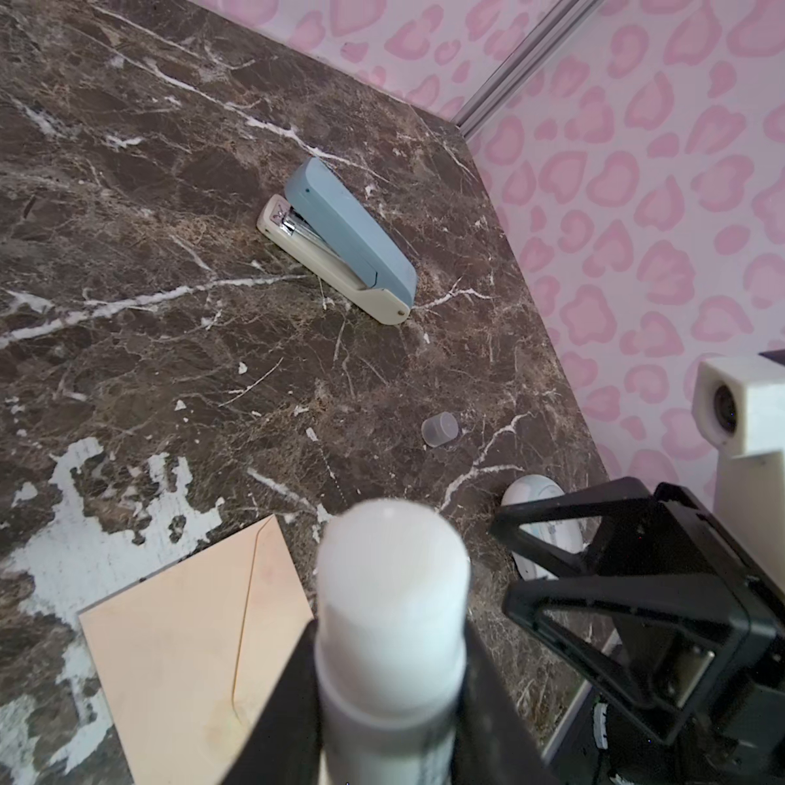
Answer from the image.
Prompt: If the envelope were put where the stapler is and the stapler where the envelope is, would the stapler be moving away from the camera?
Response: No

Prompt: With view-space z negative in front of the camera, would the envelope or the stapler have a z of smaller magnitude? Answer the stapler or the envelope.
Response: The envelope

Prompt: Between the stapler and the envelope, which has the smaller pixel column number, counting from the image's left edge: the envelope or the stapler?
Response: The envelope

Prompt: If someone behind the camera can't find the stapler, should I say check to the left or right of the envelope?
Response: Right

